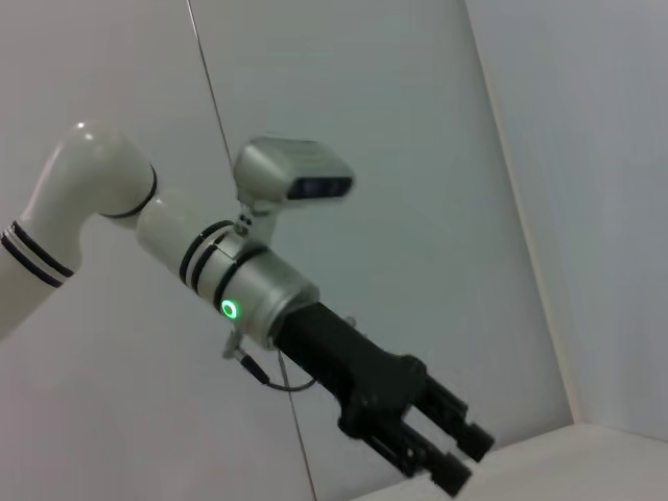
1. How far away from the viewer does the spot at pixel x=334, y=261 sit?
I'd estimate 35 in.
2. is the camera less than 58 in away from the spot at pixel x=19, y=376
Yes
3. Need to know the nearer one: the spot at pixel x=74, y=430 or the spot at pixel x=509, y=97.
The spot at pixel x=74, y=430 is nearer.
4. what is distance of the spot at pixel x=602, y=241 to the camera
Close to 33 in.
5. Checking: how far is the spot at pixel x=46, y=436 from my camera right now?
I'd say 31 in.
